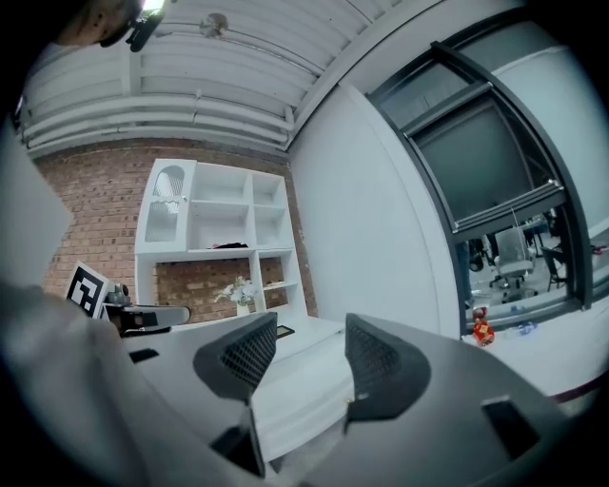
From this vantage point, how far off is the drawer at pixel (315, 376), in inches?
14.3 in

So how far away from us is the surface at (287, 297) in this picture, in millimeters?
1117 mm

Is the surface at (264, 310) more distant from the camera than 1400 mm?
no

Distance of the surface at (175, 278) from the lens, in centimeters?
77.9 cm

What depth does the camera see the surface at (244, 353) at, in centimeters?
6.7 cm

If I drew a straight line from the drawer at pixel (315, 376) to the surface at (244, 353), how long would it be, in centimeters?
47.3 cm

